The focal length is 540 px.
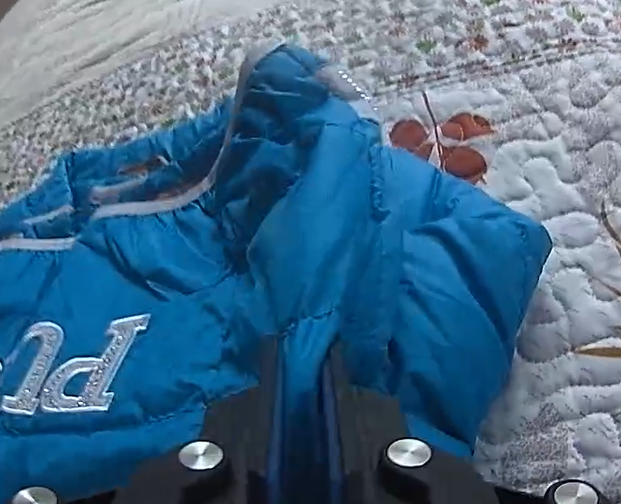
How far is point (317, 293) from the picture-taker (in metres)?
0.15

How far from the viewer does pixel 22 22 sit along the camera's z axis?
89.2cm

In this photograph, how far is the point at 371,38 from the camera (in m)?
0.35

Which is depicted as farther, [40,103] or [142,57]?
[40,103]

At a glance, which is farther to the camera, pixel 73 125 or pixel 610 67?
pixel 73 125

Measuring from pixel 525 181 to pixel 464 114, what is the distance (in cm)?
5.8

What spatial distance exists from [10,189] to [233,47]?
260 mm

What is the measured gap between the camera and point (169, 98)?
41.4cm

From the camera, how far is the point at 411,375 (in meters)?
0.15

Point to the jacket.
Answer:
(20, 298)

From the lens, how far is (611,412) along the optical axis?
172 millimetres

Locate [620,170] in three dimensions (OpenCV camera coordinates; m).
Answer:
(0.146, -0.036, 0.222)

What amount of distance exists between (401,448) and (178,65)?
1.374 feet

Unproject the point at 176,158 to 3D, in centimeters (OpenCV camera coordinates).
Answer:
(-8.6, -5.9, 33.4)

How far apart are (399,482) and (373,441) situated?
1.2cm

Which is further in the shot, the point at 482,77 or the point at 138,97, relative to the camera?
the point at 138,97

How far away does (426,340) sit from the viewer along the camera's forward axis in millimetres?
157

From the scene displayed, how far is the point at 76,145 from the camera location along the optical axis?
1.484 feet
